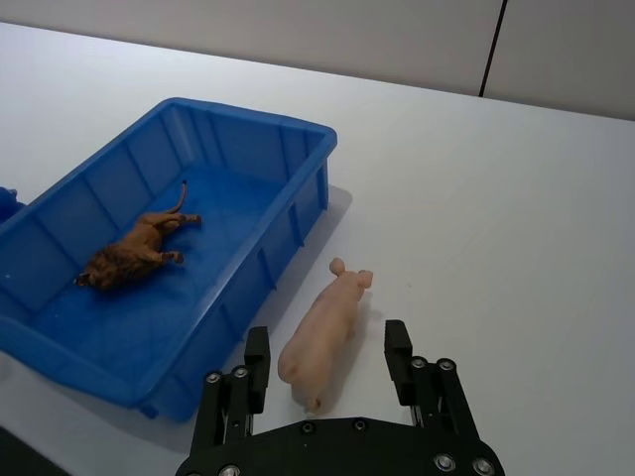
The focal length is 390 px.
The estimated depth of the point at (277, 318) from the camera is 28.9 centimetres.
Measured from the camera, the box at (299, 134) is 32.6 centimetres away.
Measured from the camera, the farther of the point at (230, 270) and the point at (385, 268) is the point at (385, 268).
The 3D distance between the point at (277, 318) and the pig at (322, 332) comes to 7.2 centimetres.
Measured from the camera, the pig at (322, 332) is 22.5 centimetres away.
From where the picture was taken, the point at (34, 300) is about 29.3 centimetres away.
The distance from the camera to the point at (224, 310) comes out to 24.2 centimetres.
The vector from the point at (224, 310) to the box at (299, 134) has a length of 16.2 centimetres.
